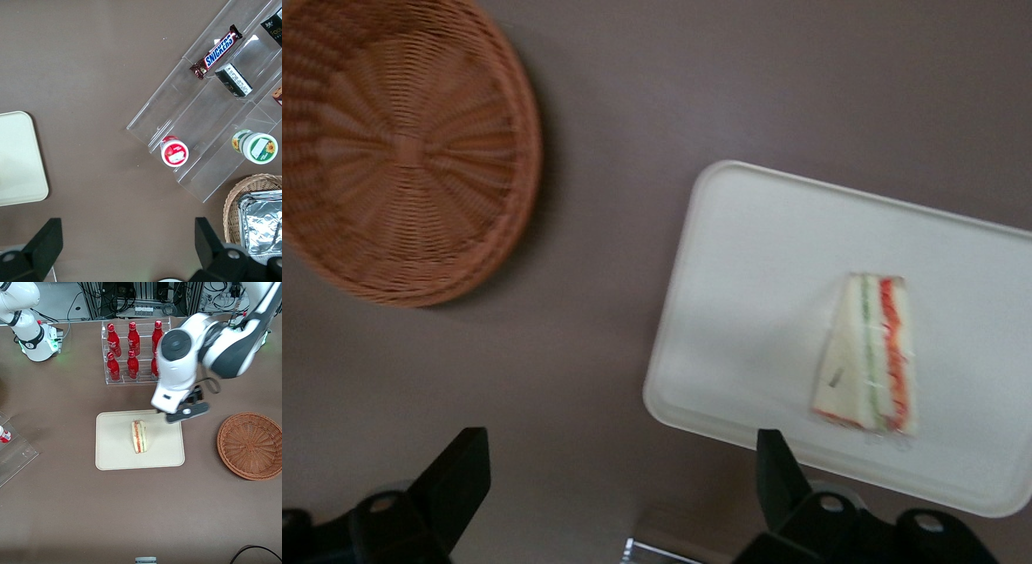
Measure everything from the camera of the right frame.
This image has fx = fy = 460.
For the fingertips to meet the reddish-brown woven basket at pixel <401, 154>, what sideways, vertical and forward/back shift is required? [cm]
24.4 cm left, 13.5 cm up and 31.3 cm forward.
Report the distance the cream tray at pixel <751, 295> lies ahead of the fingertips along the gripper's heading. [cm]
27.5 cm.
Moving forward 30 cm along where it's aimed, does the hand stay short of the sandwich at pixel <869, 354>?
No.
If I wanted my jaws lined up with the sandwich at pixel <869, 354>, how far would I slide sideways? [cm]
20.8 cm right.
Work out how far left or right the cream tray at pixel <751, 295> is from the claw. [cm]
10.1 cm right.
